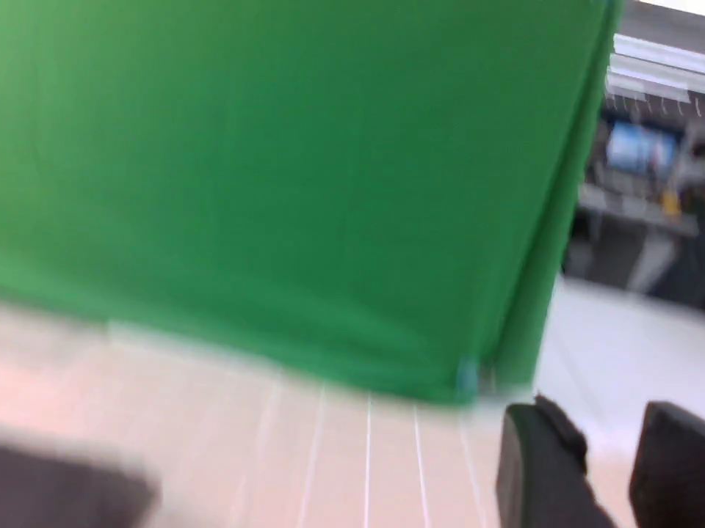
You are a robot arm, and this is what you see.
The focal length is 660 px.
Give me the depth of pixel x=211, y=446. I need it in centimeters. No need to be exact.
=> Maybe 57 cm.
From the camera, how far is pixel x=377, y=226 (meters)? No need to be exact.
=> Estimated at 0.64 m.
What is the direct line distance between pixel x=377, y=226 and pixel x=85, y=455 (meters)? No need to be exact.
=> Somewhere around 0.32 m.
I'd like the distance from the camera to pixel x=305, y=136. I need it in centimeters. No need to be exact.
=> Estimated at 62 cm.
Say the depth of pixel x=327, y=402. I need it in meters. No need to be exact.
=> Roughly 0.69 m from the viewpoint.
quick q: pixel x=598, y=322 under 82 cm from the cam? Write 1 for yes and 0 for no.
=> 0
